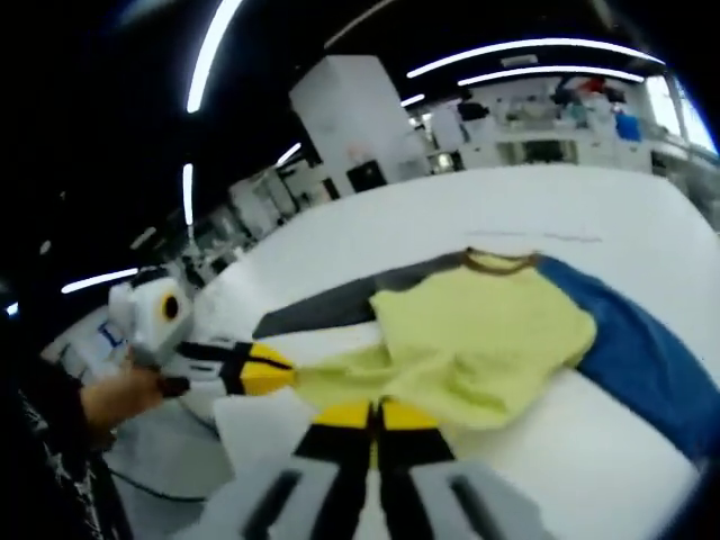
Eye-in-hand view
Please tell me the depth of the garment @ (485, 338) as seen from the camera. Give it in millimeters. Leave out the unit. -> 231
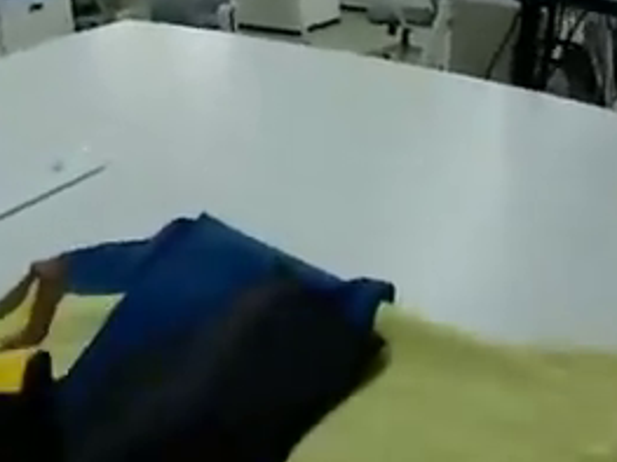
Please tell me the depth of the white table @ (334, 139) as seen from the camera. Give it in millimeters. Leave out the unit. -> 466
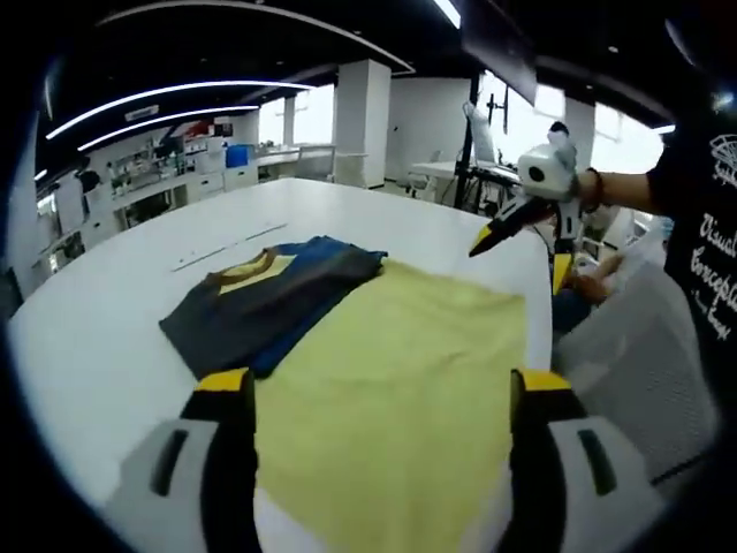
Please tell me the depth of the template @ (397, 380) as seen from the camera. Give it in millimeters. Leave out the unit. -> 212
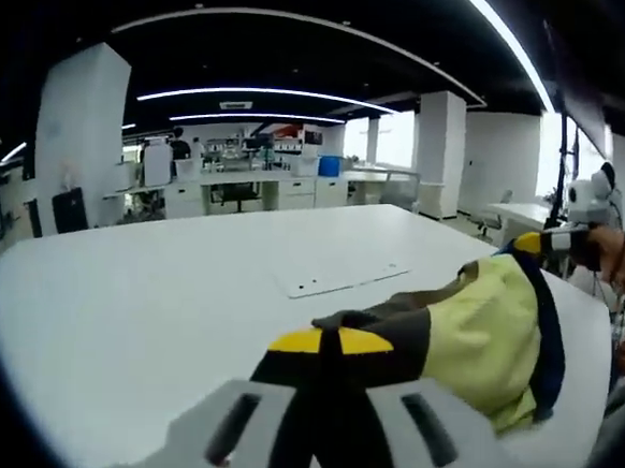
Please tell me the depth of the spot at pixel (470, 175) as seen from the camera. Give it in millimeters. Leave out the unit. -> 4066
